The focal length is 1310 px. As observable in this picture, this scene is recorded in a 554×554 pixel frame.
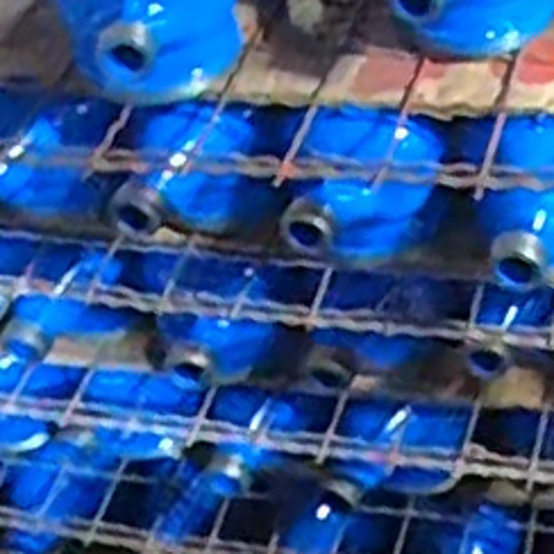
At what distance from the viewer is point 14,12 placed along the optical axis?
687 millimetres

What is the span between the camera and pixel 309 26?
0.626 metres

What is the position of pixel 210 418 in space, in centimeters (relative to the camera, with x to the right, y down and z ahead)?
(-3.6, 7.6, 72.8)

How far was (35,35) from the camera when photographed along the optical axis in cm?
69.3

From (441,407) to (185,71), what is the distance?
237mm

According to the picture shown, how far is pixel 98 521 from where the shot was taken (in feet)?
2.675

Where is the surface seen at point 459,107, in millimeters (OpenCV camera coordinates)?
(82, -76, 579)

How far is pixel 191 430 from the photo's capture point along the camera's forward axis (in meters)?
0.722

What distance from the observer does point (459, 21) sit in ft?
1.920

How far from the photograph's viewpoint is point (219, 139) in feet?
2.073

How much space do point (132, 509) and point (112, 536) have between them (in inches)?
1.31

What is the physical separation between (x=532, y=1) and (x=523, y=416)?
0.231 metres

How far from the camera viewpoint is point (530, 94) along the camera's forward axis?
574 millimetres

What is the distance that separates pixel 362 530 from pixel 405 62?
0.303m

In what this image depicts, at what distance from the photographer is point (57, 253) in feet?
2.301

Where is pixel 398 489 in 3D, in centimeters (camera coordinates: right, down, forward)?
(7.1, 12.2, 77.0)
